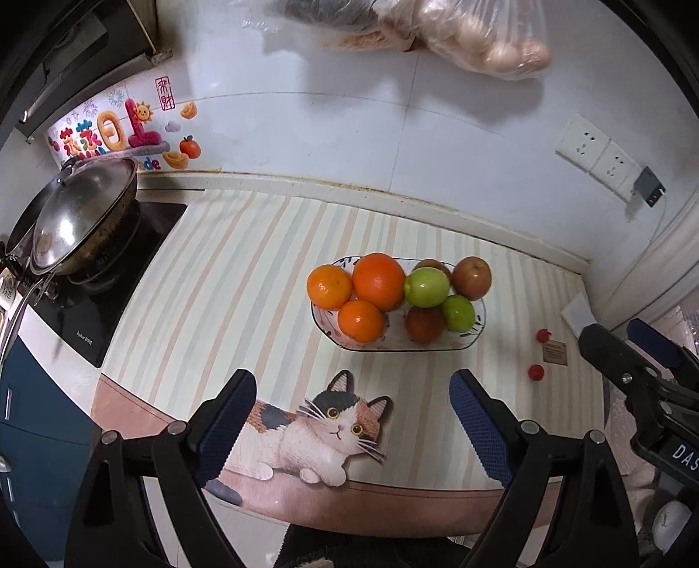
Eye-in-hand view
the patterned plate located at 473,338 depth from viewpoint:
37.7 centimeters.
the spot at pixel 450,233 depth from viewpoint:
52.0 centimeters.
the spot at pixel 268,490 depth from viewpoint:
27.4 centimeters.
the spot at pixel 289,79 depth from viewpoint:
31.6 centimeters.
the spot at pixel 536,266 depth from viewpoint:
50.4 centimeters.
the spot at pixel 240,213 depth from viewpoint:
49.9 centimeters.
